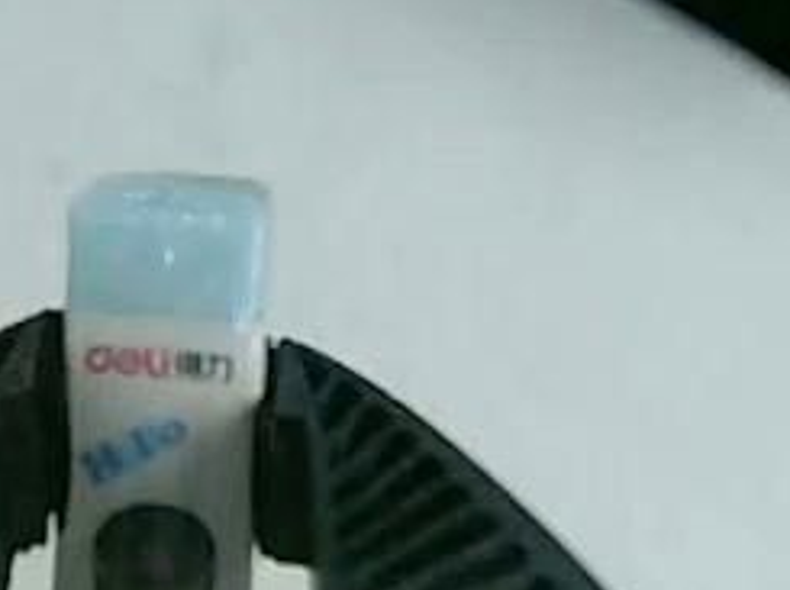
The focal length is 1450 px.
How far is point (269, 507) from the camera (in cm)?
12.3
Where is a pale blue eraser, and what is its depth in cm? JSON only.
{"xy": [162, 481], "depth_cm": 12.7}
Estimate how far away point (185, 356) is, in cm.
12.4
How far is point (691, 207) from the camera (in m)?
0.416
